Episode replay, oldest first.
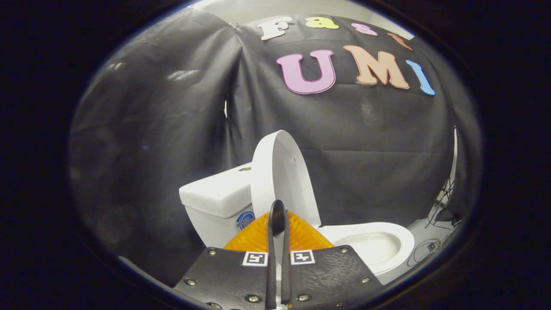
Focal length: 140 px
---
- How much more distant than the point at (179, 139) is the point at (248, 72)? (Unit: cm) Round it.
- Approx. 20 cm.
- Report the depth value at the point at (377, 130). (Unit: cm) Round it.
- Approx. 54 cm.
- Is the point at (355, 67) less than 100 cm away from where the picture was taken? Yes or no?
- Yes.
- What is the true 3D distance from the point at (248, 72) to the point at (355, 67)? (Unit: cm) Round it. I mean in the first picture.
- Approx. 60 cm.
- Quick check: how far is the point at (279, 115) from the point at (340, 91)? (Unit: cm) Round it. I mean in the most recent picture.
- Approx. 34 cm.
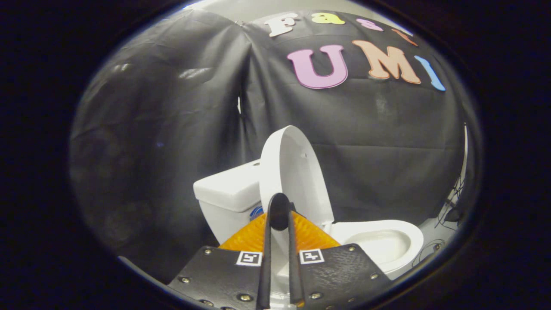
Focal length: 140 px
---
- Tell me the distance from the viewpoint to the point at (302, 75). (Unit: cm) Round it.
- Approx. 60 cm.
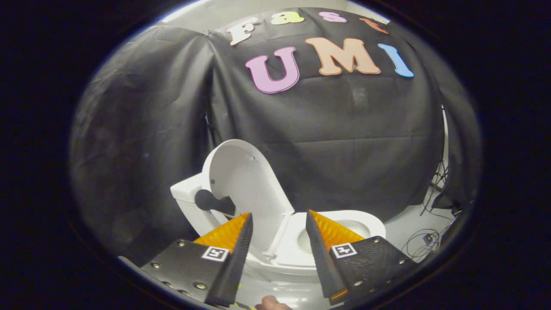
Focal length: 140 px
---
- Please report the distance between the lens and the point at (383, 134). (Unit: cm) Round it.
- Approx. 56 cm.
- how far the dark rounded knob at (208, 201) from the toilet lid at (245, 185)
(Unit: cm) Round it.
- Approx. 21 cm.
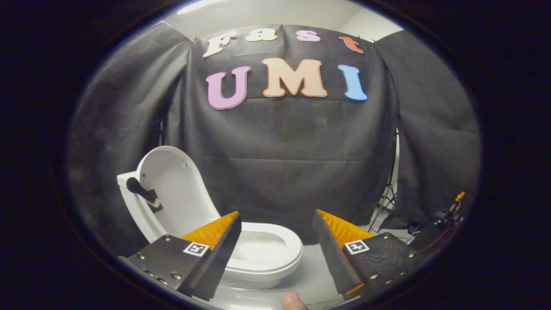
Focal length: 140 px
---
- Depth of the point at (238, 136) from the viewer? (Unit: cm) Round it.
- Approx. 73 cm.
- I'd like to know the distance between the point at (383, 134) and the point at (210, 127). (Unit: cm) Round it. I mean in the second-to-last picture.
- Approx. 94 cm.
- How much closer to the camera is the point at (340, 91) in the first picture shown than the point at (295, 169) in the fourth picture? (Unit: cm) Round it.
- 18 cm.
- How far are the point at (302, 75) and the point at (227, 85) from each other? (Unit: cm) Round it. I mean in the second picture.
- Approx. 38 cm.
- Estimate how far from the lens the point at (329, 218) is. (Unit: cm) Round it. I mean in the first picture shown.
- Approx. 67 cm.
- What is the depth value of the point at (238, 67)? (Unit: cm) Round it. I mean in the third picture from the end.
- Approx. 59 cm.
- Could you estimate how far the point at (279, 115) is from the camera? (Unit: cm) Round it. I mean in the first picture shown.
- Approx. 67 cm.
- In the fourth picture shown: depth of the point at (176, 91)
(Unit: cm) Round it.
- Approx. 66 cm.
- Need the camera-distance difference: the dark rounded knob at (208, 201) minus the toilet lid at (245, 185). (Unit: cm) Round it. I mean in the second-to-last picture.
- Approx. -20 cm.
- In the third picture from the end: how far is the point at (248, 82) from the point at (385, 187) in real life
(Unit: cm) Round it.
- Approx. 96 cm.
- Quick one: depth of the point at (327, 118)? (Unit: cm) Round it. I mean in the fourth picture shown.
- Approx. 70 cm.
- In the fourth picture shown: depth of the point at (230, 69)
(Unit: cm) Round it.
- Approx. 68 cm.
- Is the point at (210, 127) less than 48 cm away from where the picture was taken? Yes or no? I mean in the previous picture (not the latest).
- No.
